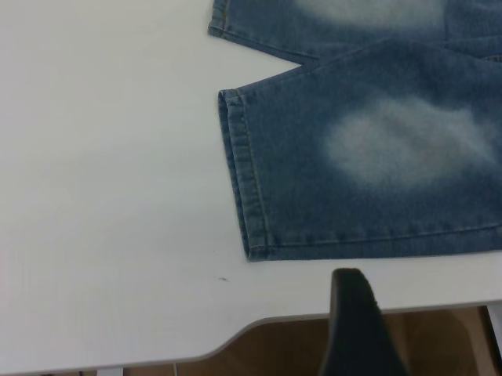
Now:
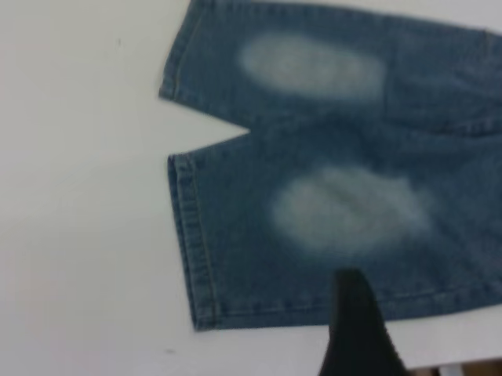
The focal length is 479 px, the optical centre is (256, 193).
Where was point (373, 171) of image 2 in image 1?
[433, 102]
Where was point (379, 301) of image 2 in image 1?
[438, 236]
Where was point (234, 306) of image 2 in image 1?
[287, 237]
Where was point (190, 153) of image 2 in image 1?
[240, 89]
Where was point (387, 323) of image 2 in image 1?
[446, 258]
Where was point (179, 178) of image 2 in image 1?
[230, 114]
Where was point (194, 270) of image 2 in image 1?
[247, 203]
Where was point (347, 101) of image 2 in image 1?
[405, 29]
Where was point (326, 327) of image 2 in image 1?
[381, 260]
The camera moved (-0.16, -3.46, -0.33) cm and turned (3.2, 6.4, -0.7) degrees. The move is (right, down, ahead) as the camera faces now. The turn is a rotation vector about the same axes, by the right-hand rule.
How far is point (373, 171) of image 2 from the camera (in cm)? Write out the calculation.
In image 1: (433, 102)
Lens distortion: small
Without the rotation = (433, 102) rotated by (-3.2, -6.4, 0.7) degrees = (374, 134)
Shift in y = 134 - 171 = -37 px
Pixels from centre = 134 - 193 = -59 px
Depth = (focal length × move down - pixels from centre × move ahead) / shift = (479 × (-3.46) - (-59) × (-0.33)) / (-37) = (-1657.34 - 19.47) / (-37) = -1676.81 / (-37) = 45.3 cm
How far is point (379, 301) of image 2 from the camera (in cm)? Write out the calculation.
In image 1: (438, 236)
Lens distortion: small
Without the rotation = (438, 236) rotated by (-3.2, -6.4, 0.7) degrees = (379, 263)
Shift in y = 263 - 301 = -38 px
Pixels from centre = 263 - 193 = 70 px
Depth = (focal length × move down - pixels from centre × move ahead) / shift = (479 × (-3.46) - 70 × (-0.33)) / (-38) = (-1657.34 - (-23.1)) / (-38) = -1634.24 / (-38) = 43.0 cm
